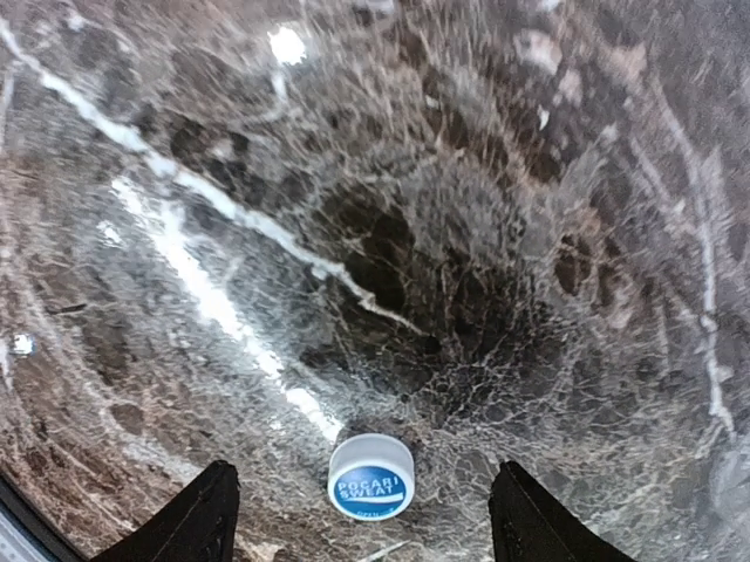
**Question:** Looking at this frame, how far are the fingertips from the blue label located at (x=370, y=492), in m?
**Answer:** 0.034

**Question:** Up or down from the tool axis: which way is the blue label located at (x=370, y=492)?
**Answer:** down

